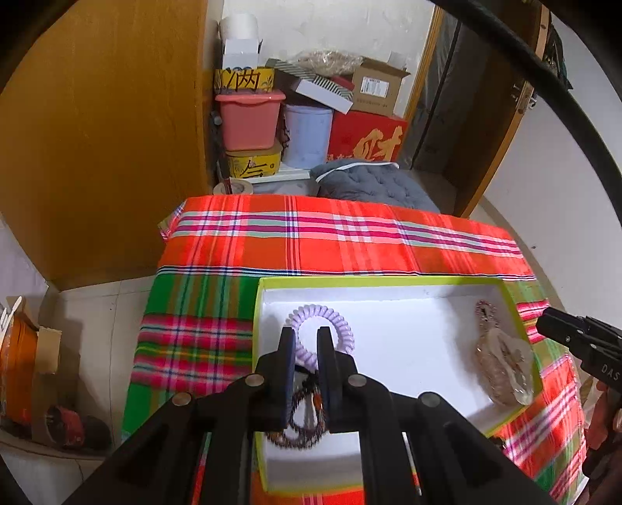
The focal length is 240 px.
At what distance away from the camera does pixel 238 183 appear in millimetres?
752

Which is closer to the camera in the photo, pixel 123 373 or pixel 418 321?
pixel 418 321

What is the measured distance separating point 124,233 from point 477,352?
828mm

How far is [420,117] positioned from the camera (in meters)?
1.292

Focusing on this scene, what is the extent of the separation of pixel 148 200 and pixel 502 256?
80.0 centimetres

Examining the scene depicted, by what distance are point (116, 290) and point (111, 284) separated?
1.60 inches

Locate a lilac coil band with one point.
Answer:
[331, 318]

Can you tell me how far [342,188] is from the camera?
0.751 meters

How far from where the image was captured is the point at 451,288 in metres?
0.221

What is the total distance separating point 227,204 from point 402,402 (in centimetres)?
27.9

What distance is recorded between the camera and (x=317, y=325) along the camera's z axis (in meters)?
0.191

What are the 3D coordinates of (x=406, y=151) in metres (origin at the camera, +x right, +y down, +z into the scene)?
(0.743, -0.900, 1.530)

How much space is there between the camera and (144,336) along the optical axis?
163 mm

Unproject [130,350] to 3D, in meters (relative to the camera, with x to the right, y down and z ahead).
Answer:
(-0.567, 0.254, 0.574)

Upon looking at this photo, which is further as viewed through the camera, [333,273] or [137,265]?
[137,265]

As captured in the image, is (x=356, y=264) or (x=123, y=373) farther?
(x=123, y=373)

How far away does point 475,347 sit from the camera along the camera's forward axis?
0.196 meters

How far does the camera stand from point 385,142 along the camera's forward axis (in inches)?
38.69
